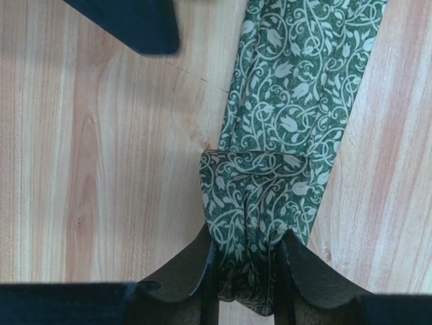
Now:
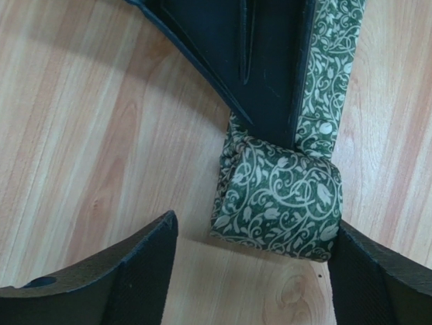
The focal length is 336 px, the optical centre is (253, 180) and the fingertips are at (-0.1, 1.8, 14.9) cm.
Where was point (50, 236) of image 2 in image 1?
[48, 256]
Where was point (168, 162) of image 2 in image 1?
[135, 172]
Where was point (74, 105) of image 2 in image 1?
[35, 130]
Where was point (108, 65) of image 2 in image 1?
[57, 83]
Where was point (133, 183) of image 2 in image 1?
[107, 196]
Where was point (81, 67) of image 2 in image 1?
[31, 90]
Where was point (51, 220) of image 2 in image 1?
[45, 241]
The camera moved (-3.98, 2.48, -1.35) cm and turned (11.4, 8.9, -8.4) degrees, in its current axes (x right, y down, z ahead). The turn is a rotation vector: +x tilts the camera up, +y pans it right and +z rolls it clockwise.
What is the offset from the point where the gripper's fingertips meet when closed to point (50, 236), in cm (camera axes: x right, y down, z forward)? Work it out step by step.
Match in image 1: (48, 256)
Lens distortion: small
With the camera's turn undone = (48, 256) rotated by (-11.4, -8.9, 8.4) degrees = (-65, 303)
Disparity in x = -65 − 50 = -115 px
Pixels from centre = -65 − 253 = -318 px
Depth = (focal length × move right − pixels from centre × move ahead) ÷ disparity = (336 × (-3.98) − (-318) × (-1.35)) ÷ (-115) = (-1337.28 − 429.3) ÷ (-115) = -1766.58 ÷ (-115) = 15.4 cm
Right of the camera = (x − centre x) × depth ÷ focal length = (50 − 253) × 15.4 ÷ 336 = -9.3 cm
Down from the camera = (y − centre y) × depth ÷ focal length = (236 − 180) × 15.4 ÷ 336 = 2.6 cm
Offset = (right, down, depth) − fingertips = (-9.3, 2.6, 15.4) − (-0.1, 1.8, 14.9) = (-9.2, 0.8, 0.5) cm
If I closed now, would that point be between the fingertips? no
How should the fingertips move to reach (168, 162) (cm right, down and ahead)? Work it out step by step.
Match in image 1: (135, 172)
Lens distortion: small
With the camera's turn undone = (135, 172) rotated by (-11.4, -8.9, 8.4) degrees = (68, 218)
Disparity in x = 68 − 168 = -100 px
Pixels from centre = 68 − 253 = -185 px
Depth = (focal length × move right − pixels from centre × move ahead) ÷ disparity = (336 × (-3.98) − (-185) × (-1.35)) ÷ (-100) = (-1337.28 − 249.75) ÷ (-100) = -1587.03 ÷ (-100) = 15.9 cm
Right of the camera = (x − centre x) × depth ÷ focal length = (168 − 253) × 15.9 ÷ 336 = -4.0 cm
Down from the camera = (y − centre y) × depth ÷ focal length = (162 − 180) × 15.9 ÷ 336 = -0.9 cm
Offset = (right, down, depth) − fingertips = (-4.0, -0.9, 15.9) − (-0.1, 1.8, 14.9) = (-3.9, -2.7, 1.0) cm
If I closed now, would that point be between the fingertips? no
